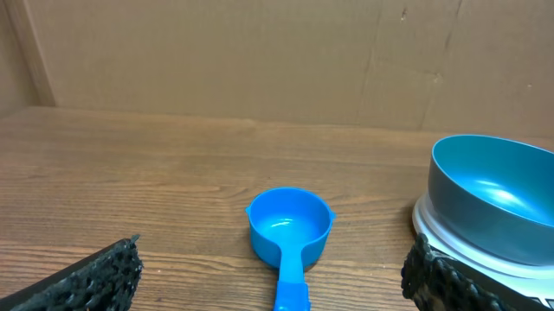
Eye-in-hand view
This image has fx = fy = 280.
Calculate the gripper-frame translation, excluding approach, that aligns the gripper with the scale near x=530, y=279. I need it in centimeters.
Just 23.4 cm right and 14.4 cm down.
is the blue scoop near x=291, y=216 left of the jaws
Return a boolean.
False
If we only count the gripper's forward direction, how far is the scale near x=530, y=279 from the fingertips? I need it in centimeters.
11.2 cm in the pointing direction.
Would moving the gripper 30 cm in its pointing direction leave it still before the blue scoop near x=291, y=216? Return a boolean.
False
